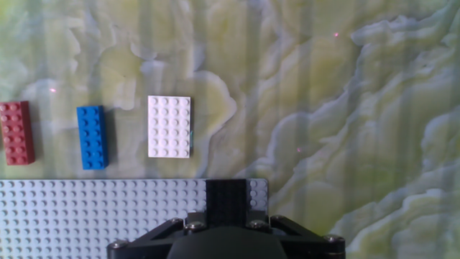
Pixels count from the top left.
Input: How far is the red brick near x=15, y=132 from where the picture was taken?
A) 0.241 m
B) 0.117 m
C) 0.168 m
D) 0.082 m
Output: A
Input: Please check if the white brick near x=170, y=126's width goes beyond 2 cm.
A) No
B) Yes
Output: B
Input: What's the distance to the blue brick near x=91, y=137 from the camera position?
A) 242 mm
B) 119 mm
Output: A
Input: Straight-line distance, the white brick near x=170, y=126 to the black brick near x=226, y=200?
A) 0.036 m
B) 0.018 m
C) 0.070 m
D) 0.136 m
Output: C
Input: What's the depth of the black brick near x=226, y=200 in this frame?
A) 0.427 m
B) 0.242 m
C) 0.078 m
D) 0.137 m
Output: B
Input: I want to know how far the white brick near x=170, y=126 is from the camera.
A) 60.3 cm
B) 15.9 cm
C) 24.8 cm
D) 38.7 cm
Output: C
